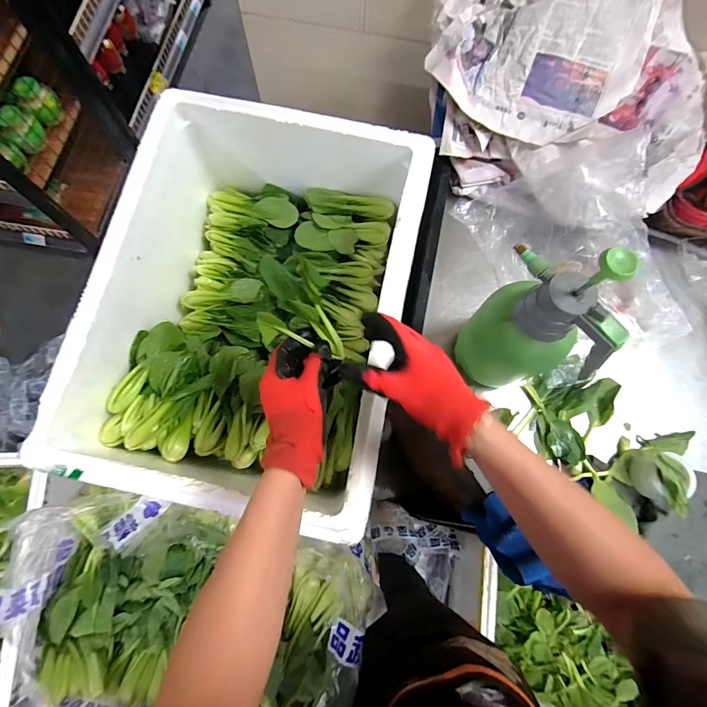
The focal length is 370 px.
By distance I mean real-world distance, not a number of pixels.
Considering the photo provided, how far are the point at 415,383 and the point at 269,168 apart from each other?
0.567 meters

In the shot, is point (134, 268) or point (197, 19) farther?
point (197, 19)

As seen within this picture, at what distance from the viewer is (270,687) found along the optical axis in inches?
19.94

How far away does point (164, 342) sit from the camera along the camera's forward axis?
0.610 m

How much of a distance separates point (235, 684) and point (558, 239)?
0.728m

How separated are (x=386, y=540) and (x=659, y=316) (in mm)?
893

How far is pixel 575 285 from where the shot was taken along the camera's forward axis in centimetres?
39.5

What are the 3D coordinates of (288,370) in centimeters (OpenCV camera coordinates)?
(-6.9, 1.8, 39.0)

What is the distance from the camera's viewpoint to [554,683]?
104.8cm

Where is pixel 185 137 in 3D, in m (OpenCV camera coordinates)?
(-0.286, -0.367, 0.623)

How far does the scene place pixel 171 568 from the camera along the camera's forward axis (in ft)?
1.865

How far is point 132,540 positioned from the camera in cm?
53.4

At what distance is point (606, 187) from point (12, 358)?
6.487 feet

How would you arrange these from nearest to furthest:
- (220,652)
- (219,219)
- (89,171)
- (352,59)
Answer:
(220,652) < (219,219) < (352,59) < (89,171)

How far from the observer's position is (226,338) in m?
0.694

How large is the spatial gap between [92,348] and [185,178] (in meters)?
0.345

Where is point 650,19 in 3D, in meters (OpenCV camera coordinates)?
(0.489, -0.550, 0.603)

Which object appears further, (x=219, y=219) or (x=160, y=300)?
(x=219, y=219)

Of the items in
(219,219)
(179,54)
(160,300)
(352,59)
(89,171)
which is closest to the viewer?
(160,300)

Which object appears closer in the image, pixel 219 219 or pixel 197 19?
pixel 219 219

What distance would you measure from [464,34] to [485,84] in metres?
0.083

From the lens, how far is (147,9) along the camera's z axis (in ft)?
5.224

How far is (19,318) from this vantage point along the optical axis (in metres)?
1.519
